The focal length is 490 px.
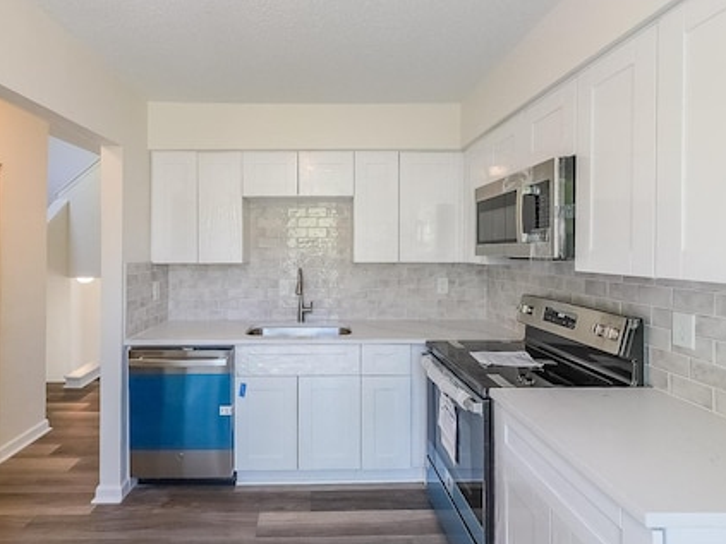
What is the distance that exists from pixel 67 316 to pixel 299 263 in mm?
3085

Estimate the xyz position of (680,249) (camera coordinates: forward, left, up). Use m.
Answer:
(1.43, -0.86, 0.06)

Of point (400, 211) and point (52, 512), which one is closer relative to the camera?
point (52, 512)

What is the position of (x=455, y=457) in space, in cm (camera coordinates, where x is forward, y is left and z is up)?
(230, -41, -83)

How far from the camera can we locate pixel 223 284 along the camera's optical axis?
355 centimetres

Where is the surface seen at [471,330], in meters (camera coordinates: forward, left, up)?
(3.30, -0.69, -0.37)

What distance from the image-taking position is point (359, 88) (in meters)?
2.94

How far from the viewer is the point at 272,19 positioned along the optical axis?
2.02 m

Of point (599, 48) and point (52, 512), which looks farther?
point (52, 512)

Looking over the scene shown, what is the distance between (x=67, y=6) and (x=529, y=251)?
2.18m

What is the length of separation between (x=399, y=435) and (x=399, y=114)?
2061mm

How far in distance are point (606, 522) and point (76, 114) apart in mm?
2543

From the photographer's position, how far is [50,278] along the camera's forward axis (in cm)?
499

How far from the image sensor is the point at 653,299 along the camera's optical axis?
1.95 meters

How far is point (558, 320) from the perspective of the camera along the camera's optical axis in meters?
2.42

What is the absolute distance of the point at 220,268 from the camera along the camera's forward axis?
3.54 m

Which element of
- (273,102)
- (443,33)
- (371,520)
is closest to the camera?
(443,33)

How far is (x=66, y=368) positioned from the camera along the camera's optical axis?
16.4ft

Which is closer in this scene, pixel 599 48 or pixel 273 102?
pixel 599 48

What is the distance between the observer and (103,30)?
2.09 metres

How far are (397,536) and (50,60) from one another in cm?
273

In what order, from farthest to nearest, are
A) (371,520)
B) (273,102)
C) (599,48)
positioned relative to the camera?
(273,102)
(371,520)
(599,48)

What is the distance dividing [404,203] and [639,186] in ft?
6.22
